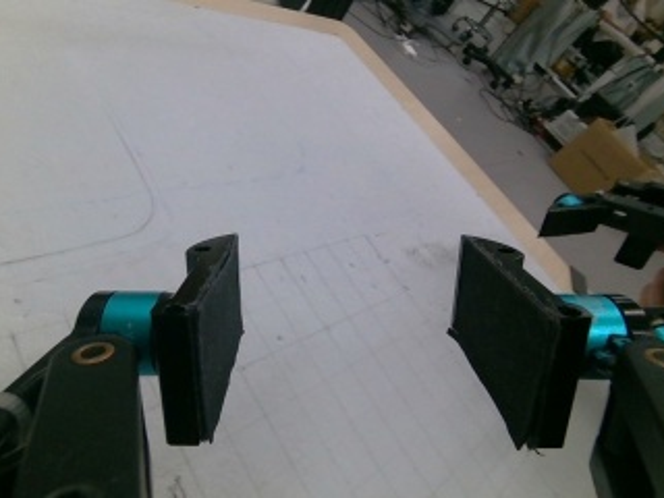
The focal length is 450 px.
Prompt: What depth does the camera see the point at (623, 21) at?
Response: Estimated at 142.6 inches.

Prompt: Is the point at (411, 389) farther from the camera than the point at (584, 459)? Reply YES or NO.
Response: NO

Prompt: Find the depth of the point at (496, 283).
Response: About 3.5 inches from the camera.

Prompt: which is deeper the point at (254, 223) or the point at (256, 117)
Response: Looks like the point at (256, 117).

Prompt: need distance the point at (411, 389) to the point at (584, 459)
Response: Approximately 5.5 inches.

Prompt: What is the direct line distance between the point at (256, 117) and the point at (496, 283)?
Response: 11.2 inches

